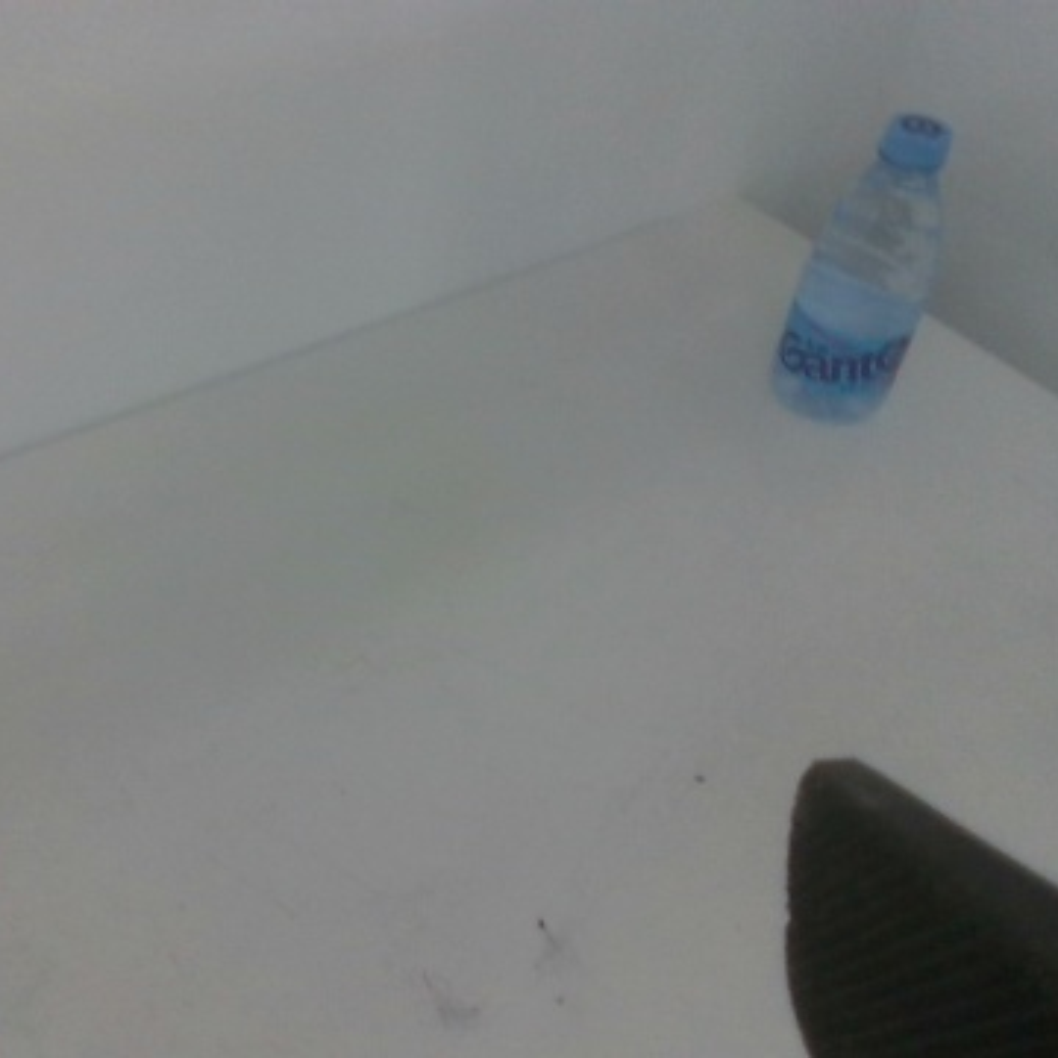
the bottle size along longest axis: 16.5cm
the bottle grasp width: 6.2cm
the bottle camera range: 67.7cm
